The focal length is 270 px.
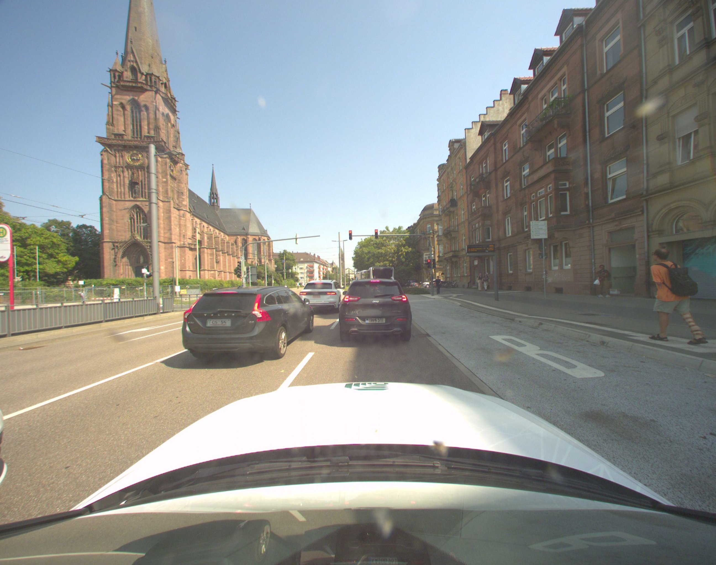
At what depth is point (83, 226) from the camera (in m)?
67.9

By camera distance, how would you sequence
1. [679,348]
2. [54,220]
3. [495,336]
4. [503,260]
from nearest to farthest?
[679,348] < [495,336] < [503,260] < [54,220]

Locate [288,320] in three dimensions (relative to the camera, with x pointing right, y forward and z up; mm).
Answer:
(-1659, 5996, -869)

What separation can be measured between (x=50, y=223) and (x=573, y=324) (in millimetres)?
95362

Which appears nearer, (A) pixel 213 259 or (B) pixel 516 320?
(B) pixel 516 320

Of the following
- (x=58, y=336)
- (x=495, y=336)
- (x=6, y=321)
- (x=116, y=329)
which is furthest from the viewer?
(x=116, y=329)

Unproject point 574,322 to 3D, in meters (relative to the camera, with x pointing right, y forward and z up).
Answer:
(5.81, 7.35, -1.12)

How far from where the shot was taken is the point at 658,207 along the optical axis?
482 inches

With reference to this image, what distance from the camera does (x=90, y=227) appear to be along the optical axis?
6962cm

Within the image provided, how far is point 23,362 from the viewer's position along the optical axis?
6.04 meters

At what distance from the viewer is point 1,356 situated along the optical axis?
6.77 m

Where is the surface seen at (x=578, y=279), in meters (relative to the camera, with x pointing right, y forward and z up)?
(13.45, 16.69, 0.09)

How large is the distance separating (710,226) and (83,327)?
957 inches

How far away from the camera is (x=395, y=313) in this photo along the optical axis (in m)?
6.31

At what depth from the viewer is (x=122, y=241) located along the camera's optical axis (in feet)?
182

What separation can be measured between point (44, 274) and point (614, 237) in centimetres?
8108

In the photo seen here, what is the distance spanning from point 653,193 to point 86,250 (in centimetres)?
9860

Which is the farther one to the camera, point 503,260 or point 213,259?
point 213,259

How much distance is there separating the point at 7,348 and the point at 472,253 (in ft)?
61.6

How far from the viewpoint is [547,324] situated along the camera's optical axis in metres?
7.19

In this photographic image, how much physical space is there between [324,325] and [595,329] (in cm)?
751

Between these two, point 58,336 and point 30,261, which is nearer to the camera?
point 58,336

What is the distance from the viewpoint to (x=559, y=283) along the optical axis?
18310 millimetres
